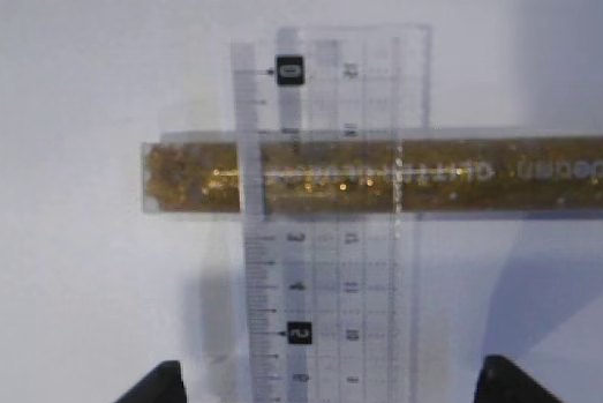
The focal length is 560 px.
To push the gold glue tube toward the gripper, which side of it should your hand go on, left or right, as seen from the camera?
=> Right
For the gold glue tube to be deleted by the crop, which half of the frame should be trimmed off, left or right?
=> Right
